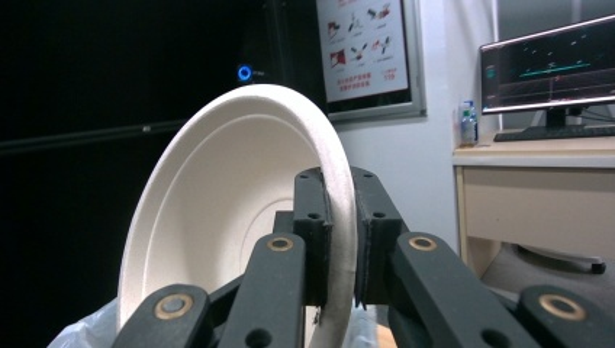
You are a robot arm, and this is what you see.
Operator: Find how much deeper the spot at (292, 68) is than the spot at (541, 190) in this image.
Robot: 0.33 m
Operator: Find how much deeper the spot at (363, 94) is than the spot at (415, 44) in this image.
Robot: 0.25 m
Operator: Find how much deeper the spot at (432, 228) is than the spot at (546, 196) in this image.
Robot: 0.35 m
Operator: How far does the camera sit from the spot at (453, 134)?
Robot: 1.41 m
